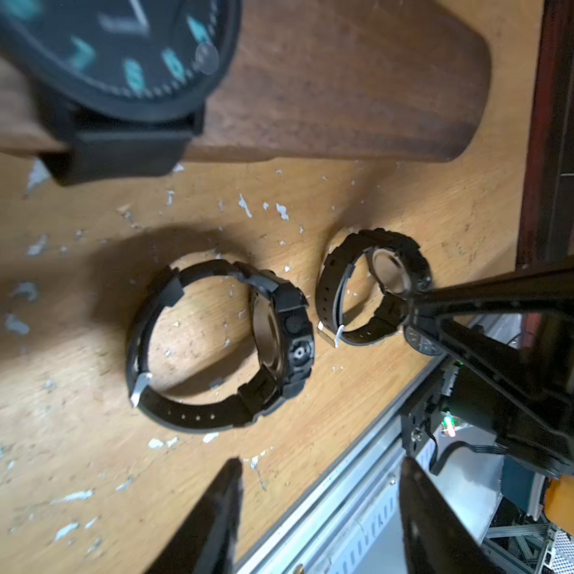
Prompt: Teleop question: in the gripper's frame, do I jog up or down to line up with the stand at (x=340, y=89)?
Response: up

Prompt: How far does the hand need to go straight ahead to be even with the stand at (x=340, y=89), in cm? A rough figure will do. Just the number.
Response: 4

